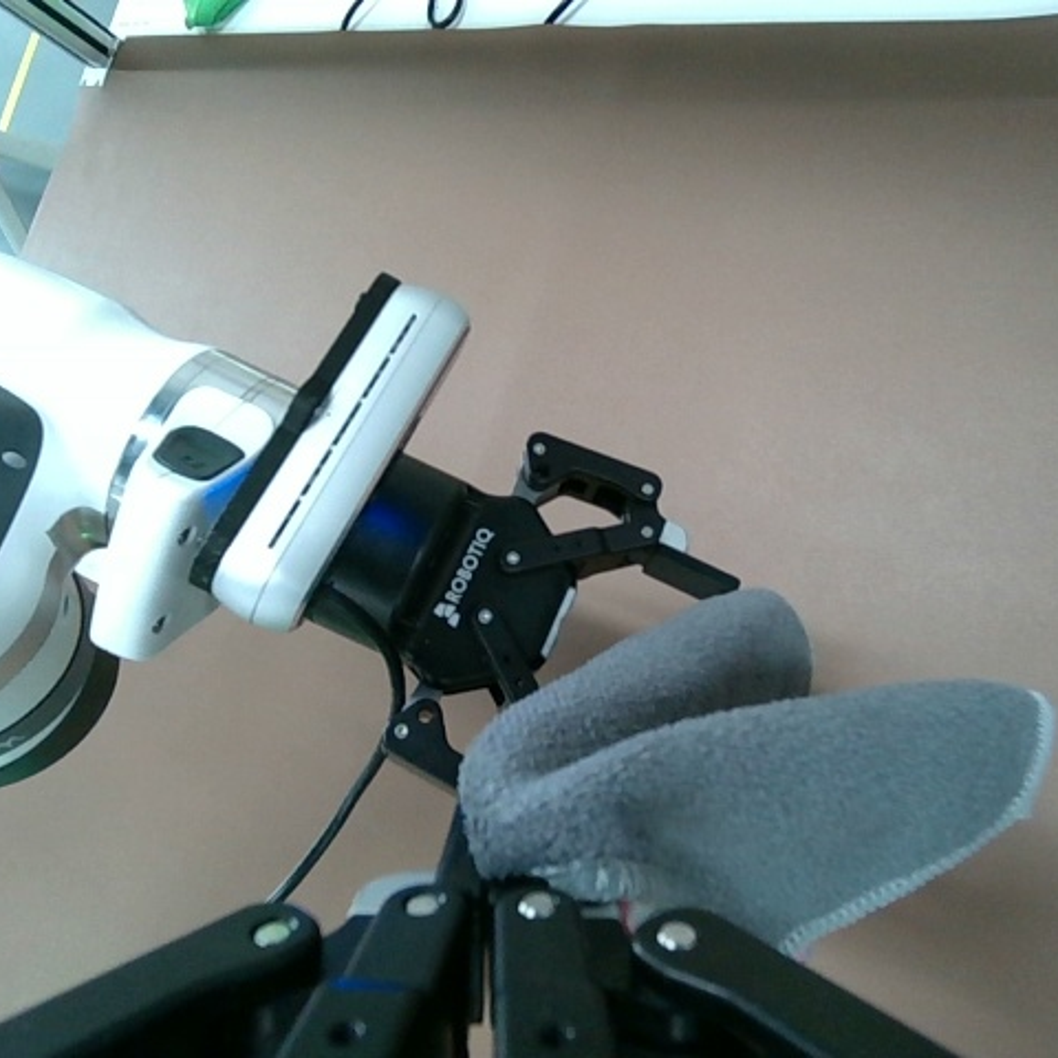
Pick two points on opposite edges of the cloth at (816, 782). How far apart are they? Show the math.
Actual size ≈ 9.7 cm
Opposite edges: (513, 705), (1002, 830)
Size in pixels = √((1002 - 513)² + (830 - 705)²) = 505 px
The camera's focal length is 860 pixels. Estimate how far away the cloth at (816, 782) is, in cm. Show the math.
Distance from the camera = focal length · actual size / size in pixels = 860 · 9.7 / 505 = 16.5 cm
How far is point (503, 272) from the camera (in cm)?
69.9
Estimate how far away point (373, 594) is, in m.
0.317
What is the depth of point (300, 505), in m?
0.293
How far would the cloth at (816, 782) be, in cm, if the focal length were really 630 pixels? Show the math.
Distance from the camera = focal length · actual size / size in pixels = 630 · 9.7 / 505 = 12.1 cm
